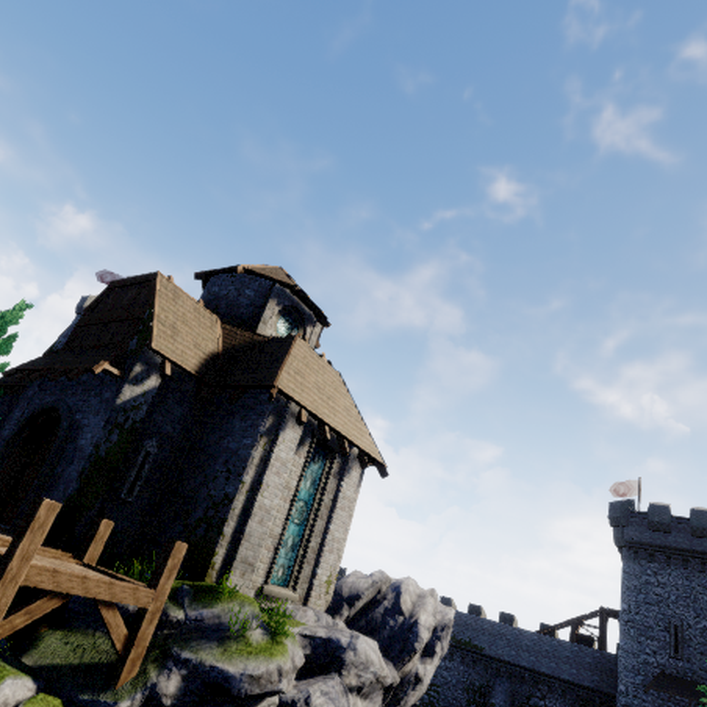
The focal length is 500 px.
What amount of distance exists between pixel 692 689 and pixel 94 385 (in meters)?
38.0

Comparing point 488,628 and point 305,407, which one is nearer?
point 305,407

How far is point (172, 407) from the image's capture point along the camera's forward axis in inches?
640

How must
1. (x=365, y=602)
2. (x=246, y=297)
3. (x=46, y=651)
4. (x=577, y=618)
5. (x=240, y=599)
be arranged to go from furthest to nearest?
(x=577, y=618) → (x=246, y=297) → (x=365, y=602) → (x=240, y=599) → (x=46, y=651)

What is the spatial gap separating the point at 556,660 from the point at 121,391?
38789 mm

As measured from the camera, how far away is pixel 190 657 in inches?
414

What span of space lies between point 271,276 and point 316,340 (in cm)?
498

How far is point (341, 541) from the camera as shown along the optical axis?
1829 cm

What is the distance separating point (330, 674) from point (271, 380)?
8349 millimetres

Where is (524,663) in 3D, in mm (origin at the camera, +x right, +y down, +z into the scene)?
(13309, 24172, 38518)

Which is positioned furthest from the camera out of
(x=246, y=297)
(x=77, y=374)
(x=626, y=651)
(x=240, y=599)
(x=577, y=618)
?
(x=577, y=618)

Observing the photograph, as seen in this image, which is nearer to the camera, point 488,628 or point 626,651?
point 626,651

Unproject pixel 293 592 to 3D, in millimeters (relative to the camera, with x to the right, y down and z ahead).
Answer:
(-1934, 7701, 16114)

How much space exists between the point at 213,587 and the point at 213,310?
1158cm

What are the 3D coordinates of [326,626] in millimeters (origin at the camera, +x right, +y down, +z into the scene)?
(-831, 8351, 15254)

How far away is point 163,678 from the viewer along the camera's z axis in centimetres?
1012

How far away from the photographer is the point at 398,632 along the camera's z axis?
17646 millimetres

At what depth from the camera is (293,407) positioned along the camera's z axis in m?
16.2

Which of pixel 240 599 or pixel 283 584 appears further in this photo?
pixel 283 584

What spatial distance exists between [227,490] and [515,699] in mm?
36296

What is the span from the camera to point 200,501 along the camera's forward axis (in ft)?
49.3

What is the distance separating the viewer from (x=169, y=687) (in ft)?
33.1

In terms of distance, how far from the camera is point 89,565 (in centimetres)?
1201
